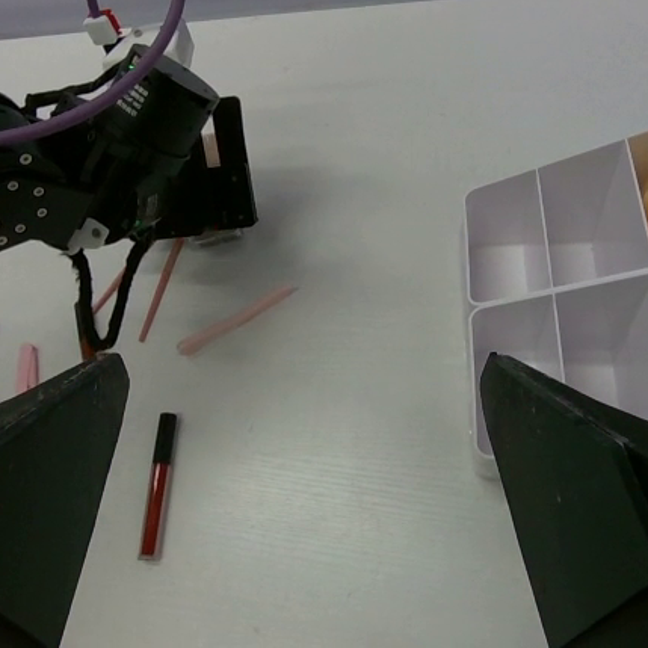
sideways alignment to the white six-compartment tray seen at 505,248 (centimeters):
right: 15.8
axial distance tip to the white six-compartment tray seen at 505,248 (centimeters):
24.4
